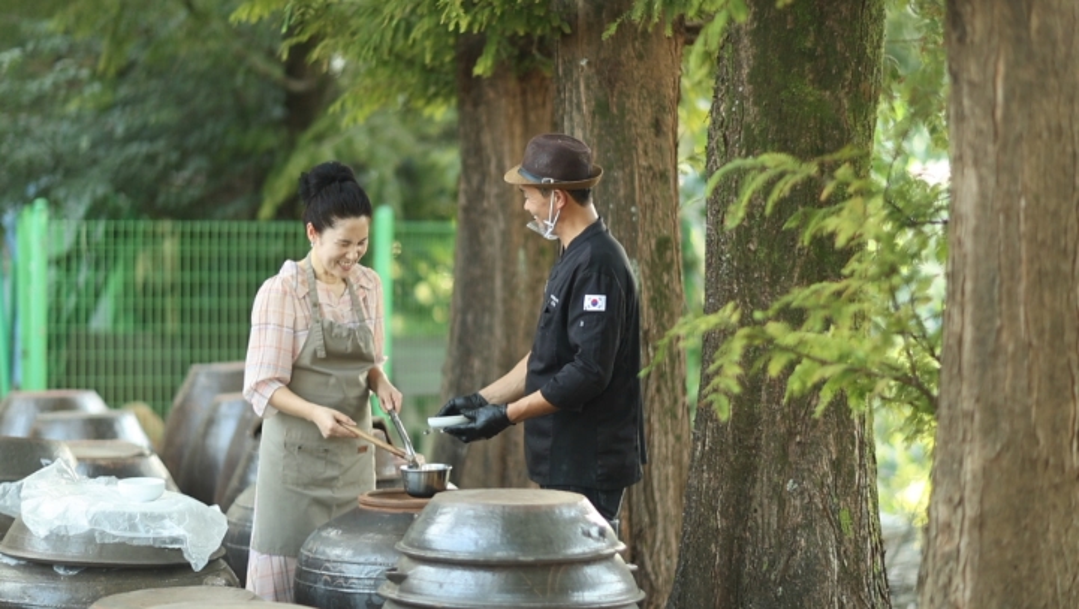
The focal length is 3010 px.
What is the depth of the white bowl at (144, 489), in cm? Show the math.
Edges: (117, 488), (165, 488)
Actual size ≈ 17.2 cm
Size in pixels = 165 − 117 = 48 px
Distance from the camera = focal length × actual size ÷ size in pixels = 3010 × 17.2 ÷ 48 = 1078.6 cm
